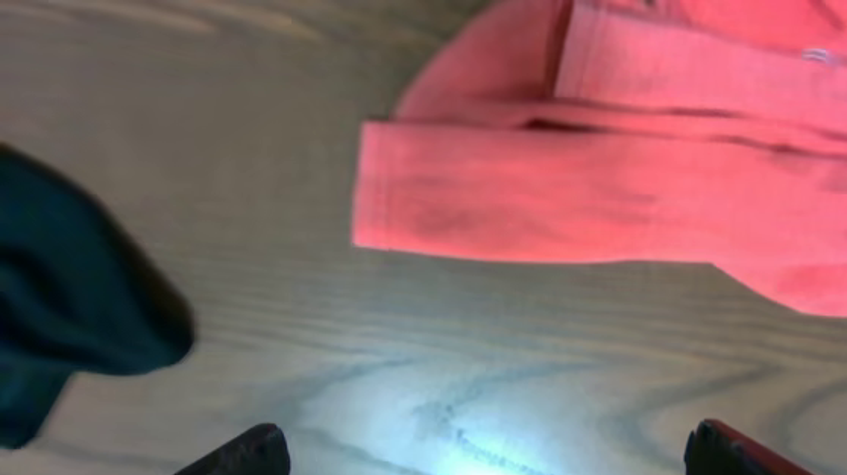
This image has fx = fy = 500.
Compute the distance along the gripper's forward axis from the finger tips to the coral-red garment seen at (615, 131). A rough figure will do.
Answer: 21 centimetres
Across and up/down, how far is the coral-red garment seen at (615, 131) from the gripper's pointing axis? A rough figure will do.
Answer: Right: 7 centimetres, then up: 2 centimetres
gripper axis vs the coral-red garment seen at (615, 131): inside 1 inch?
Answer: Nope
